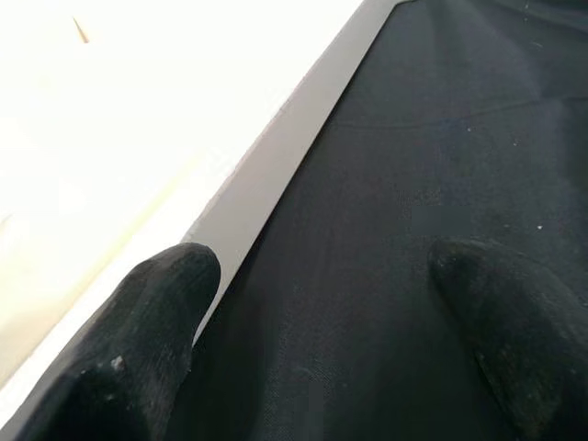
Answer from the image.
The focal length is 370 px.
What's the range from the camera to point (576,210)?
12 cm
What's the z-distance of point (261,414) from the camera?
10 cm
Pick the nearer of point (288,353) and point (465,216).
point (288,353)
Work out how far point (321,413) is from the camera's viewpoint.
10 cm
Which would the camera see as farther away: point (194,252) or point (304,332)?
point (304,332)
Measure how far point (261,414) and point (304,332) are from each other.
3 cm
Using depth, how far is point (194,252) from point (465,216)?
10 cm
